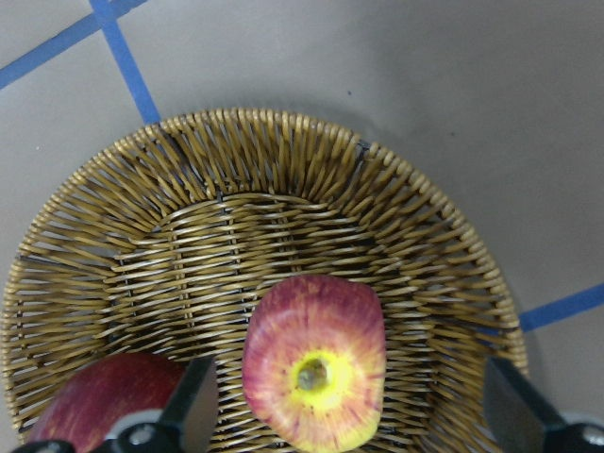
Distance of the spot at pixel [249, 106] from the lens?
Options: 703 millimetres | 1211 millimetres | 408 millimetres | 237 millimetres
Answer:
237 millimetres
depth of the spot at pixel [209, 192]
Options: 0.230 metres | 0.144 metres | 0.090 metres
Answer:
0.230 metres
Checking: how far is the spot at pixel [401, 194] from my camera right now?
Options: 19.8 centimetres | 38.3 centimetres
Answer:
19.8 centimetres
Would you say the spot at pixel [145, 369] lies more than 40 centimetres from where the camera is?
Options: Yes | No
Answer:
No
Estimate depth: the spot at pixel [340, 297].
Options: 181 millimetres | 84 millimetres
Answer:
181 millimetres
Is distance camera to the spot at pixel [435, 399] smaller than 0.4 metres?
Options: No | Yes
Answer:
Yes
